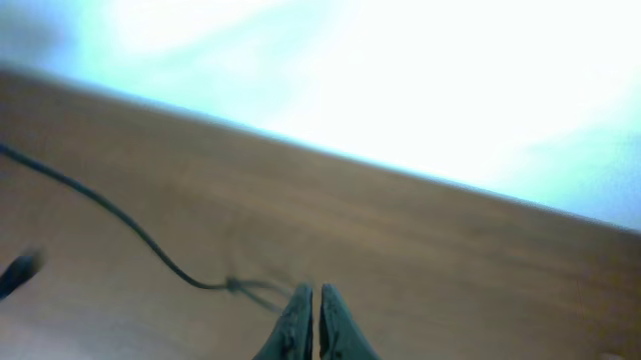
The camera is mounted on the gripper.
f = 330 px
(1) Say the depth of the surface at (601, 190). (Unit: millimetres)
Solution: 437 mm
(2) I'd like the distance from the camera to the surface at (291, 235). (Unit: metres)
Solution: 0.525 m
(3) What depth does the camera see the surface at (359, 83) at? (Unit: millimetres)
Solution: 418 mm
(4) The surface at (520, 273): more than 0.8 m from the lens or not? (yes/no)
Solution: No
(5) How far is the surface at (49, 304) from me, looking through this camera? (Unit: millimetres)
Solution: 495 mm
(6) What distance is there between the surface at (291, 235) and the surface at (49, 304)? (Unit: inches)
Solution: 15.2 in
